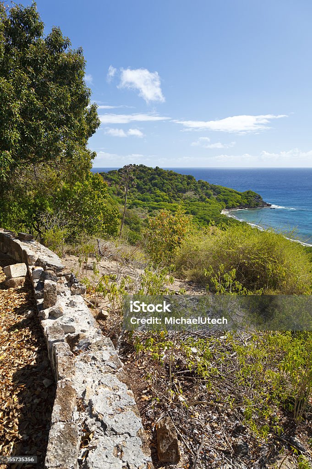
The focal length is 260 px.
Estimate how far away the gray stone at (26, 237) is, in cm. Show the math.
Edges: (17, 235), (33, 238)
Physical span ≈ 37.5 cm
Span in the image = sqrt((33 - 17)^2 + (238 - 235)^2) = 16 px
Distance from the camera = focal length * physical span / span in the image = 260 * 37.5 / 16 = 609.4 cm
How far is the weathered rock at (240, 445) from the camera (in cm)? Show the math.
Edges: (238, 437), (238, 455)
Physical span ≈ 15.4 cm
Span in the image = 455 - 437 = 18 px
Distance from the camera = focal length * physical span / span in the image = 260 * 15.4 / 18 = 222.4 cm
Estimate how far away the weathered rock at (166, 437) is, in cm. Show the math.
Edges: (164, 417), (170, 464)
Physical span ≈ 36.0 cm
Span in the image = sqrt((170 - 164)^2 + (464 - 417)^2) = 47 px
Distance from the camera = focal length * physical span / span in the image = 260 * 36.0 / 47 = 199.1 cm
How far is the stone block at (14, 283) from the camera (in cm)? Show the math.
Edges: (4, 283), (25, 281)
Physical span ≈ 32.5 cm
Span in the image = sqrt((25 - 4)^2 + (283 - 281)^2) = 21 px
Distance from the camera = focal length * physical span / span in the image = 260 * 32.5 / 21 = 402.4 cm
